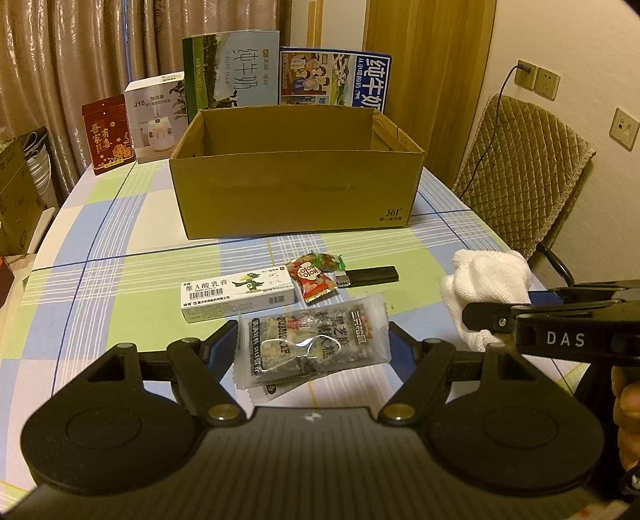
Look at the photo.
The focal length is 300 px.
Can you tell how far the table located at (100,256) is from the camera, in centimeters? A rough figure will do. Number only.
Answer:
37
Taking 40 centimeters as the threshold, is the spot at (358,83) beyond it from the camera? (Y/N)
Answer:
Y
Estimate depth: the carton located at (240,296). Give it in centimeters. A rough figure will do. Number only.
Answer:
31
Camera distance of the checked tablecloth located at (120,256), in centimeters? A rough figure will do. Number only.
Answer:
37
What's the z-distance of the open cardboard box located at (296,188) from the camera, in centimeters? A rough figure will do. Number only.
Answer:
38
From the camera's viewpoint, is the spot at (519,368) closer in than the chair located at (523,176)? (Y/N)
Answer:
Y
